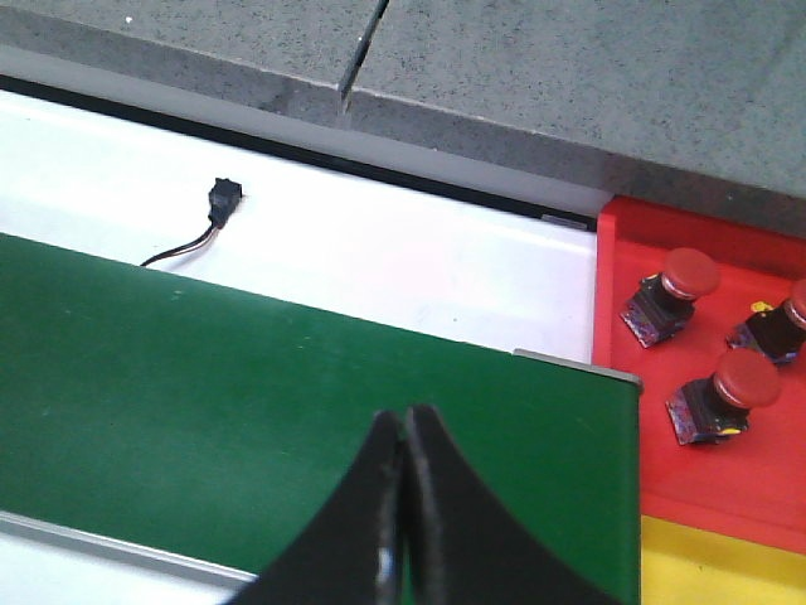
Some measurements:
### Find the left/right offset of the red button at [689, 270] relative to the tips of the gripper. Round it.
About 7 inches right, I think.

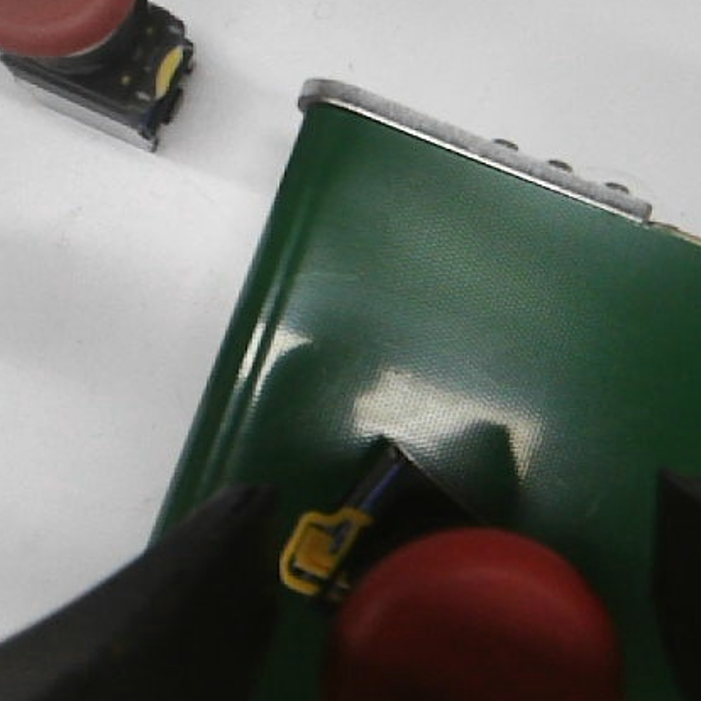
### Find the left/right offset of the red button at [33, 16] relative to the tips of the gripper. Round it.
About 3 inches left, I think.

